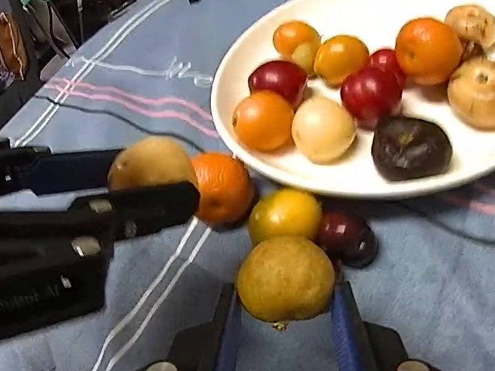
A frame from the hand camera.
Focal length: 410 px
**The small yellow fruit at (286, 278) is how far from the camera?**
It's 11.0 cm away.

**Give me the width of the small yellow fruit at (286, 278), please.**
Just about 2.9 cm.

